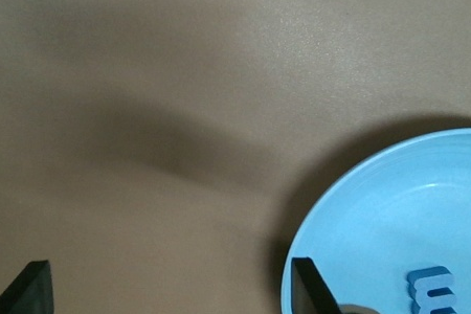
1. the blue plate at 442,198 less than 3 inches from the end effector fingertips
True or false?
False.
